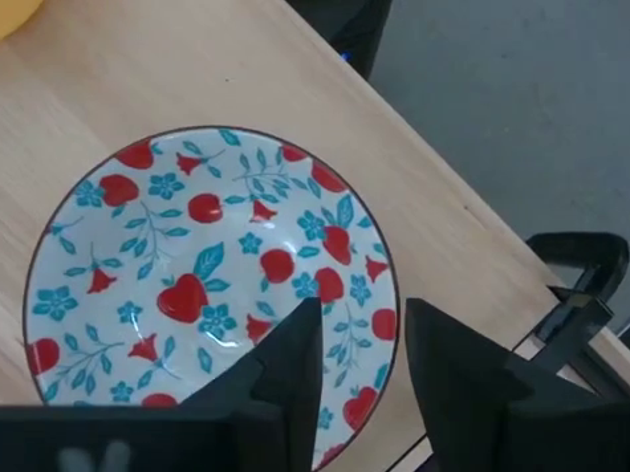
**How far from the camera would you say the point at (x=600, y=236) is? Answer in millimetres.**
The depth is 343 millimetres.

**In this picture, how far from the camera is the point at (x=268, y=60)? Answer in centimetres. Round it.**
Depth: 21 centimetres.

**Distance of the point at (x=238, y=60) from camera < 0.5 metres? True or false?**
True.

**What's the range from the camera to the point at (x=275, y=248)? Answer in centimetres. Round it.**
16 centimetres from the camera.

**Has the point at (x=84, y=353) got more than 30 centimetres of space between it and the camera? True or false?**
False.

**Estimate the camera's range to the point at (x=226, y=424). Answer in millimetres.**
About 36 millimetres from the camera.

